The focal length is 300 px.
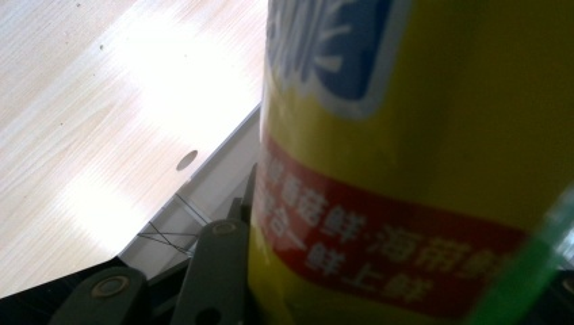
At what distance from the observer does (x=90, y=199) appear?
306 mm

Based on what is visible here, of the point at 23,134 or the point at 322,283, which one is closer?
the point at 322,283

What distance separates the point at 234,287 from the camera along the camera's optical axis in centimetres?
6.5

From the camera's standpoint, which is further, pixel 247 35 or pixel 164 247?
pixel 164 247

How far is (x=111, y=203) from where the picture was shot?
1.141 feet

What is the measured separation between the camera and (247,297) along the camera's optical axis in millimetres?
65

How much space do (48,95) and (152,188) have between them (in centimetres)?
23.5

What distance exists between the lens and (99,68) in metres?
0.215

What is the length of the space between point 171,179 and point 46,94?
0.262 meters

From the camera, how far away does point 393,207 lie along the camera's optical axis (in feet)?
0.168

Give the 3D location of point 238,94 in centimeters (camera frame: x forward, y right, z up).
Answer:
(45.4, -7.3, 10.5)

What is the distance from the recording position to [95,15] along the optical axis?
7.50 inches

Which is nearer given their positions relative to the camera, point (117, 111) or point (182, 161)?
point (117, 111)

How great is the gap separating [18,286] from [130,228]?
142 millimetres

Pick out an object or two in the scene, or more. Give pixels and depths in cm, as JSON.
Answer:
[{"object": "bag", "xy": [420, 156], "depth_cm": 4.8}]

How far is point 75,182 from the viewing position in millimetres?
271

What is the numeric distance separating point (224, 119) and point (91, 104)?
0.818 feet

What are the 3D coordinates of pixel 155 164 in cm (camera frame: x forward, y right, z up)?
(37.7, -16.9, -0.3)
